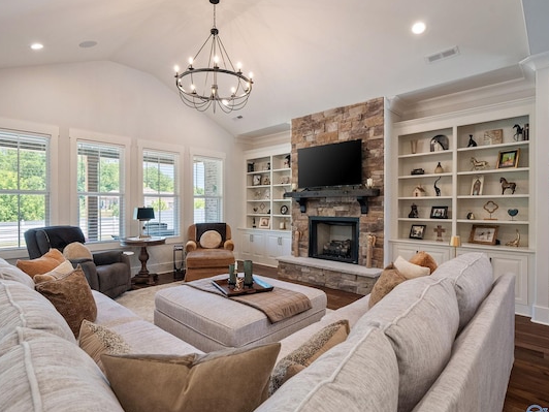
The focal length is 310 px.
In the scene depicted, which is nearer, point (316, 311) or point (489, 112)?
point (316, 311)

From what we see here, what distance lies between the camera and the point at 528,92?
4.17 meters

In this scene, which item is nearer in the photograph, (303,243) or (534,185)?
(534,185)

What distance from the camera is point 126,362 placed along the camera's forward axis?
792mm

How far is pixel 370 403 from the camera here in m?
0.68

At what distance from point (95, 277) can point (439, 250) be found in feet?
14.7

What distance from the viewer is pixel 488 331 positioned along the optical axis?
131 centimetres

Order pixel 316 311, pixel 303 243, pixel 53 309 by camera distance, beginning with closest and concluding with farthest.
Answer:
1. pixel 53 309
2. pixel 316 311
3. pixel 303 243

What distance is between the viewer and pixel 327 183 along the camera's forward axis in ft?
17.2

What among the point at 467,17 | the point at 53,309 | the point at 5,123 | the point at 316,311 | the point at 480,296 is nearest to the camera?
the point at 53,309

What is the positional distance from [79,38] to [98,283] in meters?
3.10

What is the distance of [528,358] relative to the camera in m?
2.76

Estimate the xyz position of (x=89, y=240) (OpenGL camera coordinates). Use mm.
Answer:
(-3002, -552, -4897)

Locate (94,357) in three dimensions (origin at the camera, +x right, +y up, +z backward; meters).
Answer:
(-0.65, -0.55, -1.09)

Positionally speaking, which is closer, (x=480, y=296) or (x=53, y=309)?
(x=53, y=309)

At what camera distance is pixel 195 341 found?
2.34 metres

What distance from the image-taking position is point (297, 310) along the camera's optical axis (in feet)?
8.54

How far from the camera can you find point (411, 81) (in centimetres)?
440

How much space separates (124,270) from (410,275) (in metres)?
3.52

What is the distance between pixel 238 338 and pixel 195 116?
5179mm

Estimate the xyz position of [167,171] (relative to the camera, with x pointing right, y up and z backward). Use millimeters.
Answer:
(-2067, 654, -5916)

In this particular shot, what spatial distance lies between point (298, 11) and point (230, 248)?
365cm

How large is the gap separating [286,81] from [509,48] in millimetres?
2831
